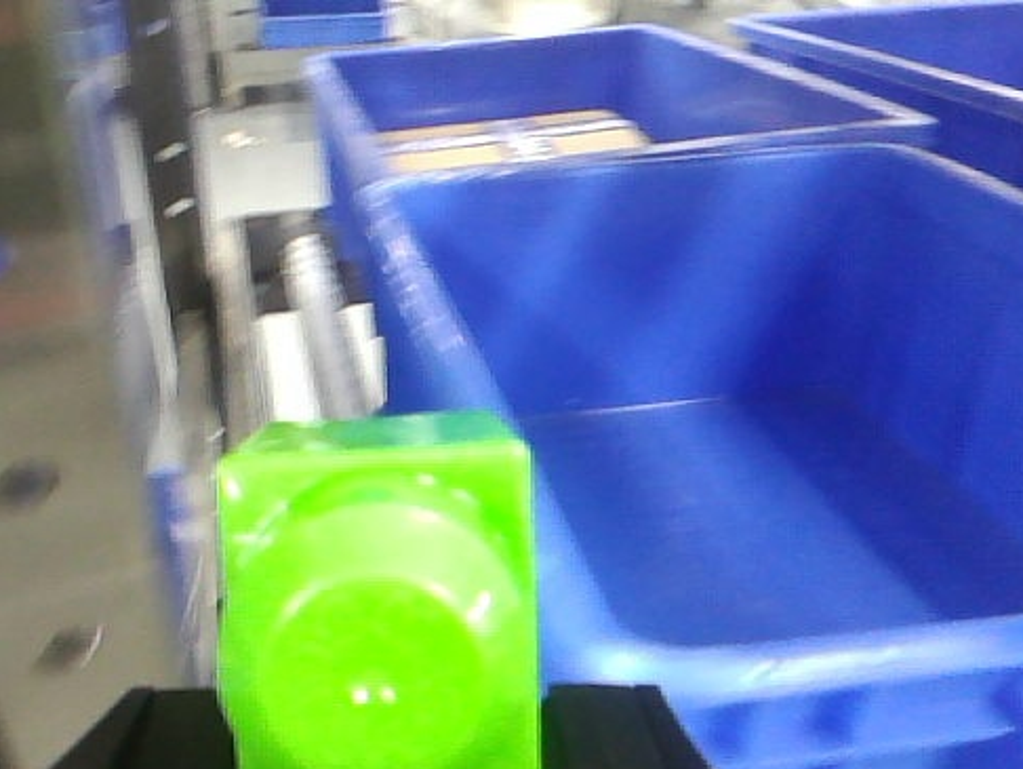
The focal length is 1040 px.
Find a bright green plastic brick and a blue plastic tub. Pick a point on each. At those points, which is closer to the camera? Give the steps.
Bright green plastic brick: pixel (379, 620), depth ~ 9.9 cm
Blue plastic tub: pixel (973, 89), depth ~ 70.1 cm
Compare the depths: 9.9 < 70.1
Closer: bright green plastic brick
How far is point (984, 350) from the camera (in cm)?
53.3
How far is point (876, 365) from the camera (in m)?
0.619
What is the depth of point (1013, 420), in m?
0.519
